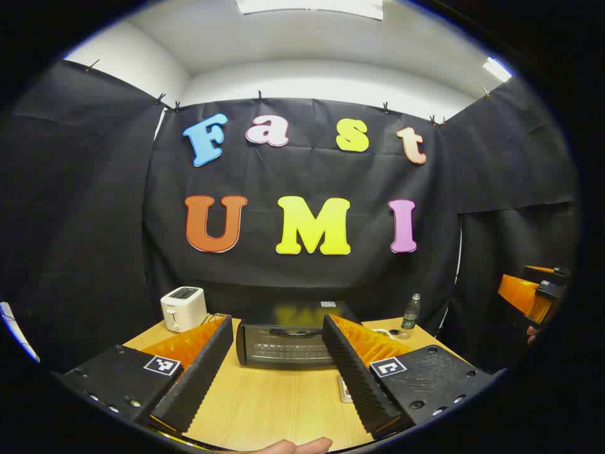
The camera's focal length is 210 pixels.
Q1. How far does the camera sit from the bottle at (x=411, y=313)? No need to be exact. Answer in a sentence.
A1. The distance from the camera to the bottle at (x=411, y=313) is 55 centimetres.

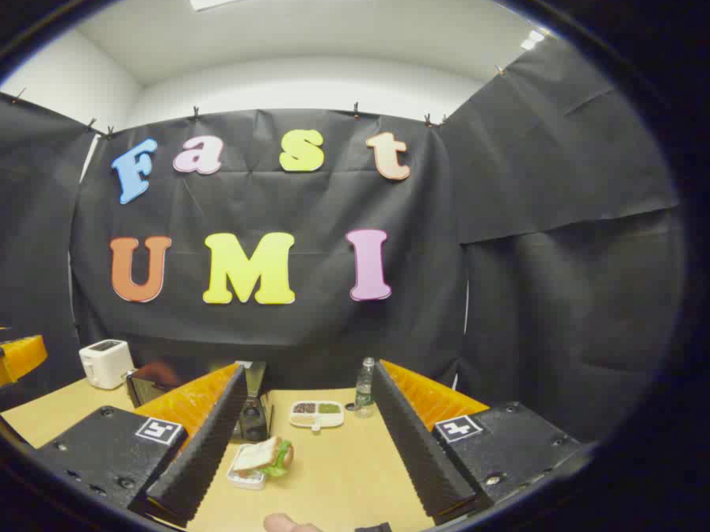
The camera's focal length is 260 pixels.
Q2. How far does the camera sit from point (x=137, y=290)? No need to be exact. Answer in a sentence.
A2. The distance from the camera to point (x=137, y=290) is 76 centimetres.

